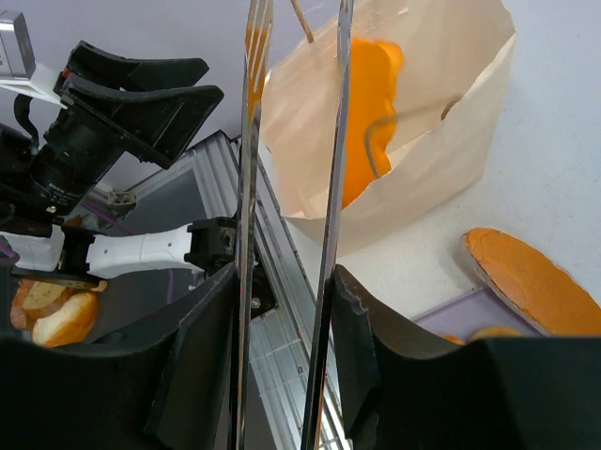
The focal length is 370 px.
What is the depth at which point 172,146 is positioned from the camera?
0.33m

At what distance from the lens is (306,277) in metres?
0.62

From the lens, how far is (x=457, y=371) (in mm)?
38

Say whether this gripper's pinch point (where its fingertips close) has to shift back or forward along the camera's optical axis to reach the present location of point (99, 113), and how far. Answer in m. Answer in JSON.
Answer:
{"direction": "forward", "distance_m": 0.140}

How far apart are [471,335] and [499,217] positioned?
0.18 metres

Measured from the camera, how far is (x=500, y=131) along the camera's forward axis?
58.3 centimetres

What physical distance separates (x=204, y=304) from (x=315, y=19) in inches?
26.50

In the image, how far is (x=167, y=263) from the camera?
0.55 metres

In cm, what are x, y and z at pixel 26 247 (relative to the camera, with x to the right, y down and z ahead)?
(-36.2, 2.2, 48.1)

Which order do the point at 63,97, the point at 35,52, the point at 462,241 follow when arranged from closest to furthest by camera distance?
the point at 63,97 < the point at 462,241 < the point at 35,52

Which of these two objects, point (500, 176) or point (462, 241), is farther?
point (500, 176)

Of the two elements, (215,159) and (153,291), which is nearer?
(153,291)

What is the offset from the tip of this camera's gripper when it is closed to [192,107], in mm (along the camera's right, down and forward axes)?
(-89, -124, 170)

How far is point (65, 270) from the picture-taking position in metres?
0.57

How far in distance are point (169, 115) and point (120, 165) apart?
537 millimetres

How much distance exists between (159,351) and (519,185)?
1.978ft

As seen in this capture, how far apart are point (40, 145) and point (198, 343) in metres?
0.67

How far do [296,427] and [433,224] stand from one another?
0.37 meters

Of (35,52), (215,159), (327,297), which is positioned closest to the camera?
(327,297)

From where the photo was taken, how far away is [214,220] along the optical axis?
54.2 centimetres

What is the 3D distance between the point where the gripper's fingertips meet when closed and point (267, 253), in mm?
519

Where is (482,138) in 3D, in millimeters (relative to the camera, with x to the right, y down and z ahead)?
(219, -112, 441)

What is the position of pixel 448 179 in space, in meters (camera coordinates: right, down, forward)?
(0.198, -0.069, 0.493)

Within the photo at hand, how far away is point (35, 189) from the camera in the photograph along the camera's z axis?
0.34 meters

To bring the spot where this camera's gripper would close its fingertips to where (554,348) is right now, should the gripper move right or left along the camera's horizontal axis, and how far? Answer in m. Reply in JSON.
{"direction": "right", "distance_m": 0.030}

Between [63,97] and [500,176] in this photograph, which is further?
[500,176]

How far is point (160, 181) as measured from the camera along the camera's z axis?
0.82 metres
